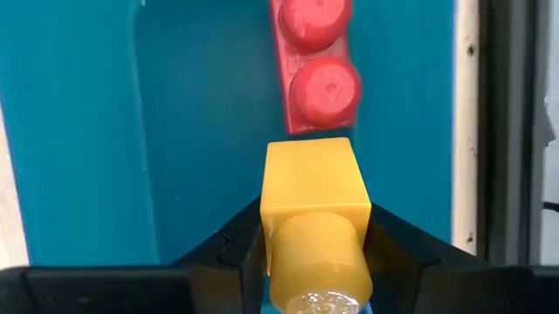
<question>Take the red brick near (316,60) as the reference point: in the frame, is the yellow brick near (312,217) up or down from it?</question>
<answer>down</answer>
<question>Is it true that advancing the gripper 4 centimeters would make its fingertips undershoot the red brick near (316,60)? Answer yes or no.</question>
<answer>No</answer>
